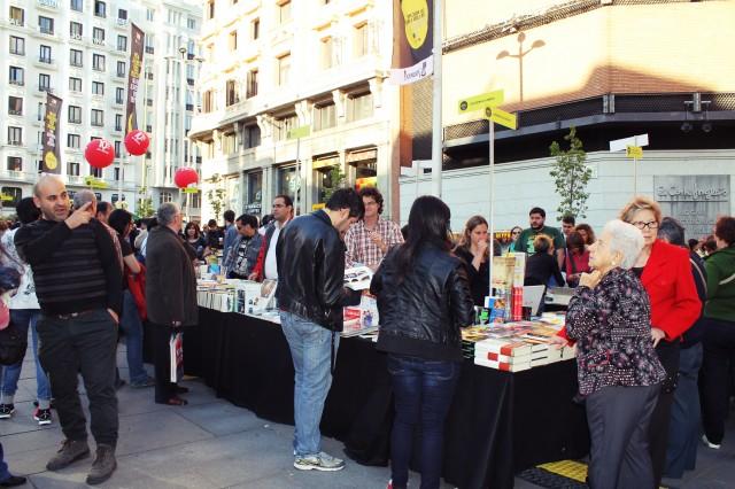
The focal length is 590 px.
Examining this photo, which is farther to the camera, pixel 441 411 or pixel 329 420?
pixel 329 420

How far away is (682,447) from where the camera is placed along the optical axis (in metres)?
4.10

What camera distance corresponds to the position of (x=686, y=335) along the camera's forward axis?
159 inches

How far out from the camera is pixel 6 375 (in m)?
5.22

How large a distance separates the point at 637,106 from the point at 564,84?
241 cm

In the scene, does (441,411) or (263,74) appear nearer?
(441,411)

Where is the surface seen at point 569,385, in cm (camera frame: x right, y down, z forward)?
(138, 96, 401)

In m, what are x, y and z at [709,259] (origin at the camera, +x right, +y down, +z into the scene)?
(2.73, 0.12, 4.68)

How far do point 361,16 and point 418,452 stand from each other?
26315 mm

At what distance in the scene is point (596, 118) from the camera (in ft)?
57.9

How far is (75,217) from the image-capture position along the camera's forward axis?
377cm

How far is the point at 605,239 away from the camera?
9.76 ft

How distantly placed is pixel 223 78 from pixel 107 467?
35.8 metres

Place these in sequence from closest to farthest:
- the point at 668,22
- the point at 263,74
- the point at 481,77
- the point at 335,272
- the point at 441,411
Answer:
the point at 441,411, the point at 335,272, the point at 668,22, the point at 481,77, the point at 263,74

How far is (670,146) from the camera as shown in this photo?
59.1ft

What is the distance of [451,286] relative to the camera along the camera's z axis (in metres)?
3.27

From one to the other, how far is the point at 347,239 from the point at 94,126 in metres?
63.0

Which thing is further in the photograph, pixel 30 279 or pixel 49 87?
pixel 49 87

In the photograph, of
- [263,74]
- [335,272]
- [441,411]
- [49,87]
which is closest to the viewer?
[441,411]

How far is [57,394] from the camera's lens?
3.99 metres

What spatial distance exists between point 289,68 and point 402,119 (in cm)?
877

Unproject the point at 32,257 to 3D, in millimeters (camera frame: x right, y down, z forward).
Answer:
(-2130, 84, 3736)

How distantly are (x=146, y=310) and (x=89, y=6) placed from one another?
2628 inches
